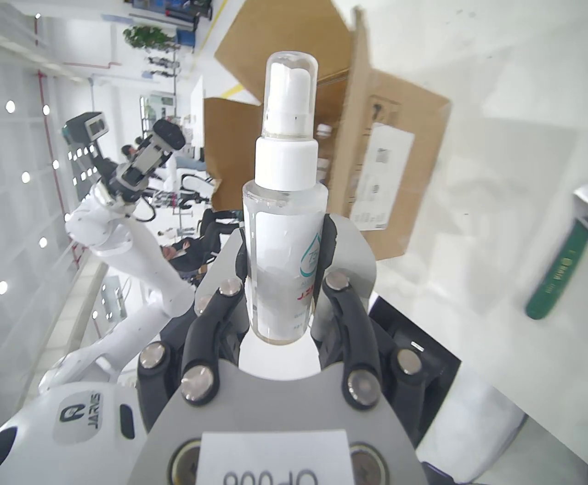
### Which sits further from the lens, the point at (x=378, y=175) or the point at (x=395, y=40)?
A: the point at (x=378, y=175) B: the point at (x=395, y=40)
B

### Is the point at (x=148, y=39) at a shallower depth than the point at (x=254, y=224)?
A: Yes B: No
B

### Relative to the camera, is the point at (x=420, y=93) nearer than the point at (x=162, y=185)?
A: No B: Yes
B

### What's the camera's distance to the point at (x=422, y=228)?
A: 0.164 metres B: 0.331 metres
B

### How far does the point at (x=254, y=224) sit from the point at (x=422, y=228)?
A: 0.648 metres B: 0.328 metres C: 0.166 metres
B

